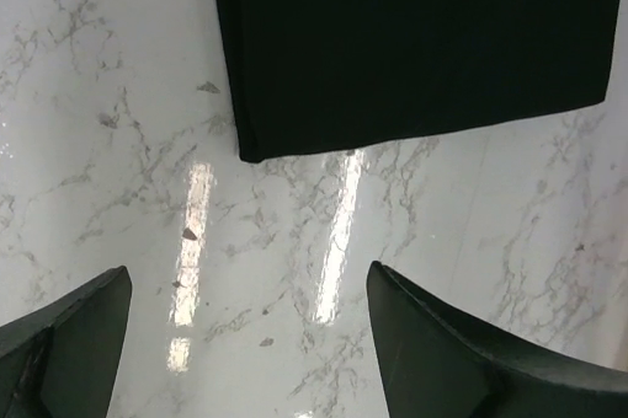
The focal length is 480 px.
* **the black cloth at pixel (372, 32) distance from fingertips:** 0.230 m.
